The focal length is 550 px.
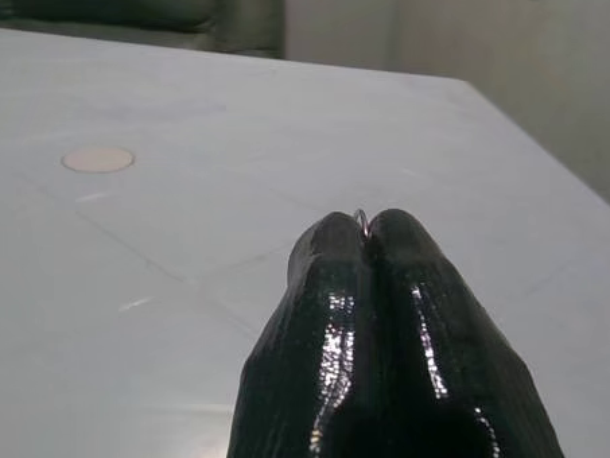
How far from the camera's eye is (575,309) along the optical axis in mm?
290

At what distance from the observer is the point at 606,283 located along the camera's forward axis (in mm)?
316

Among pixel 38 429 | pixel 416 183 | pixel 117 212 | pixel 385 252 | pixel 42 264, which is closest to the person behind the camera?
pixel 385 252

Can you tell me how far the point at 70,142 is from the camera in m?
0.43

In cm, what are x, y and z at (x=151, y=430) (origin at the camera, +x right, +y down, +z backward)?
(-5.5, 7.2, -20.1)

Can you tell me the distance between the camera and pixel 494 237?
14.02 inches

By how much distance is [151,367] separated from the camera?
0.23 meters

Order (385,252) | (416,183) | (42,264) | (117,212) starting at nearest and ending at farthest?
1. (385,252)
2. (42,264)
3. (117,212)
4. (416,183)

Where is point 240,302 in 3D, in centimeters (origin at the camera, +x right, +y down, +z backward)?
(-3.2, 3.6, -27.1)

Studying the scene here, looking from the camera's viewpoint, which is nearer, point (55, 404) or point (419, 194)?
point (55, 404)

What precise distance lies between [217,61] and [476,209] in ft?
1.90

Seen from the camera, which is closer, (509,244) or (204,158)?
(509,244)

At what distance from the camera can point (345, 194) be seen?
0.39 meters

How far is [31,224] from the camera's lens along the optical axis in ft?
1.04

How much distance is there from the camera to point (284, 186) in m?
0.39

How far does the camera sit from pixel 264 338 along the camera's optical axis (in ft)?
0.23

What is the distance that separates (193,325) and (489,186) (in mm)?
275

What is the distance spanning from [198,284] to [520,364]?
227 millimetres

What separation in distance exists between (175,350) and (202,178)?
0.18m

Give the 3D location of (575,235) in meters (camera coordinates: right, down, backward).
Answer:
(0.182, 0.004, -0.367)

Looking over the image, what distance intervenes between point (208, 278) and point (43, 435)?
111mm

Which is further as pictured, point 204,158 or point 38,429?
point 204,158

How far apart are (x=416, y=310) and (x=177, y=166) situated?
361 mm
